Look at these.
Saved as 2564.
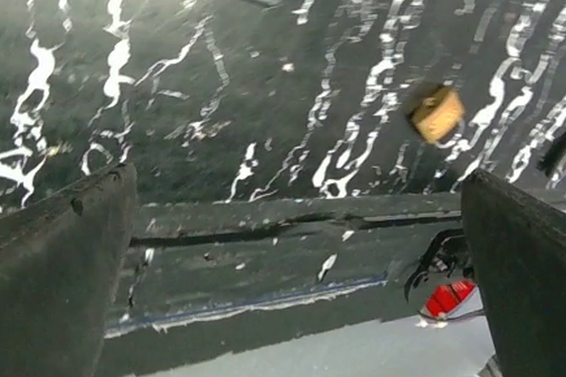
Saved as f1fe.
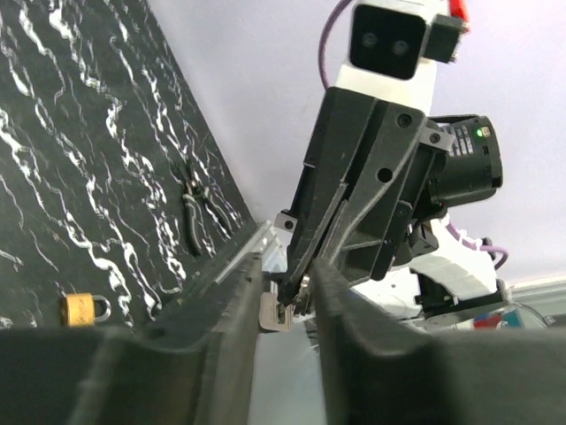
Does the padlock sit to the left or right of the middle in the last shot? left
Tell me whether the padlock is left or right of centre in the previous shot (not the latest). right
